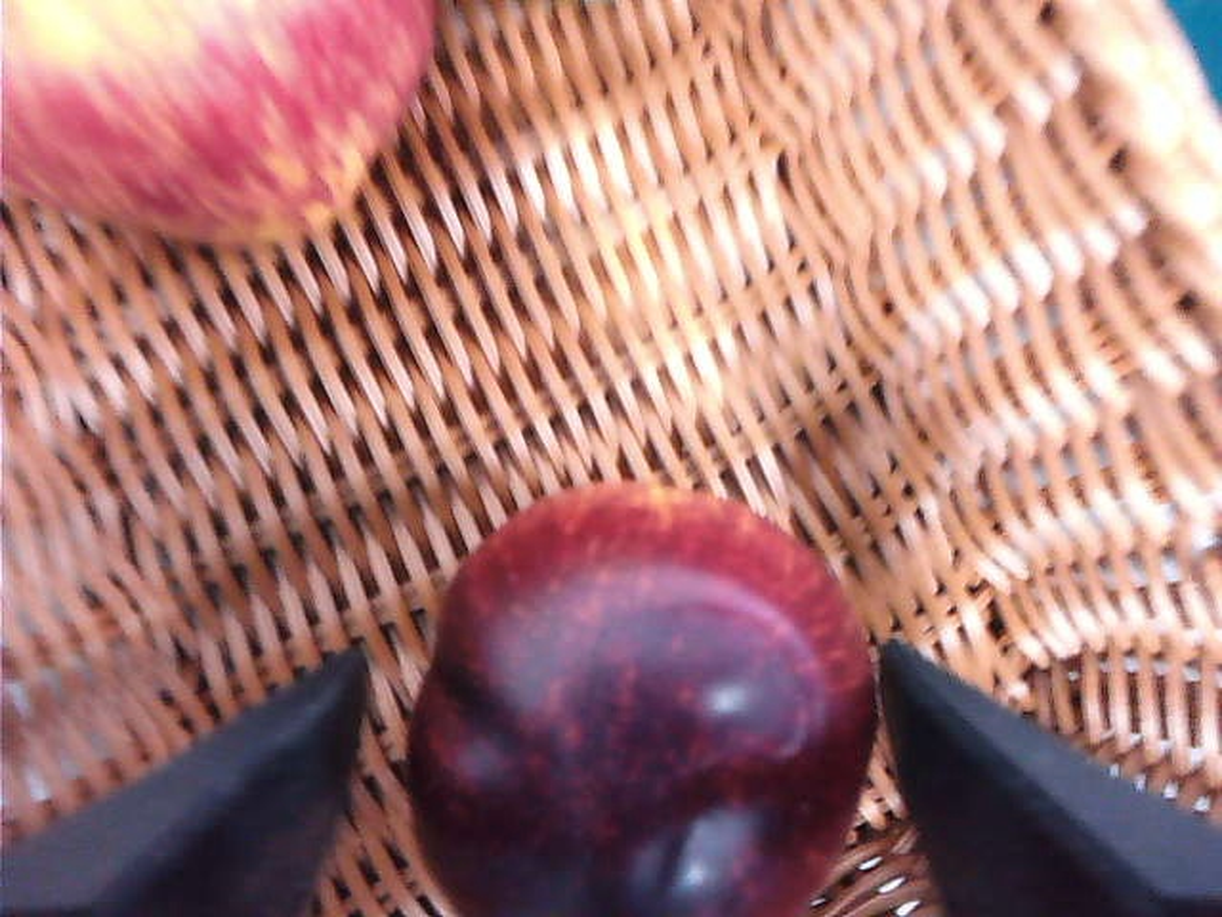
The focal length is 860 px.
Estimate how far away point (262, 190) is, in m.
0.115
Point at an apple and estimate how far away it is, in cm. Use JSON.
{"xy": [201, 107], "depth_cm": 10.0}
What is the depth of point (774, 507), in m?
0.155
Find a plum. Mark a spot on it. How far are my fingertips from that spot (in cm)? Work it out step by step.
Where the fingertips would meet: pixel (632, 668), depth ≈ 12.3 cm
Plum: pixel (644, 703), depth ≈ 9.0 cm
Forward = object depth - fingertip depth = 9.0 - 12.3 = -3.3 cm
Right of the fingertips ≈ 0.1 cm
Down from the fingertips ≈ -0.4 cm
Total distance = √(forward² + right² + down²) = √((-3.3)² + 0.1² + (-0.4)²) = 3.3 cm
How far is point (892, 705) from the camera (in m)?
0.115
